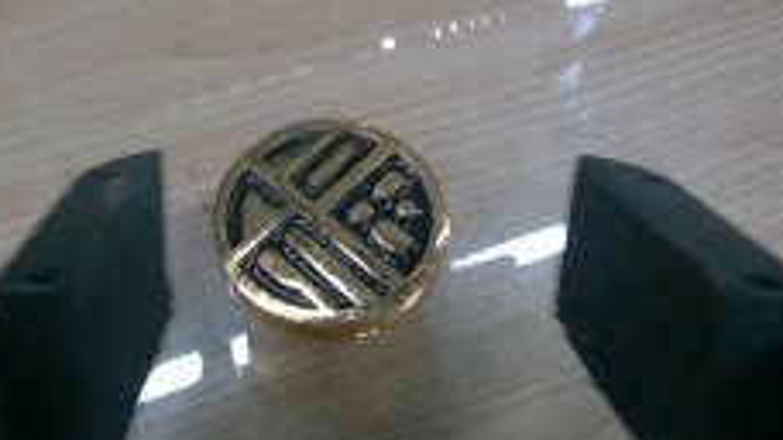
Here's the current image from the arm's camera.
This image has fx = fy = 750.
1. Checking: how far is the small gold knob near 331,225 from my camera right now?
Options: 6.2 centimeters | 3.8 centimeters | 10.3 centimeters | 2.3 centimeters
10.3 centimeters
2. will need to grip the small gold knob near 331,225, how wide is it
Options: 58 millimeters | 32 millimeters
32 millimeters
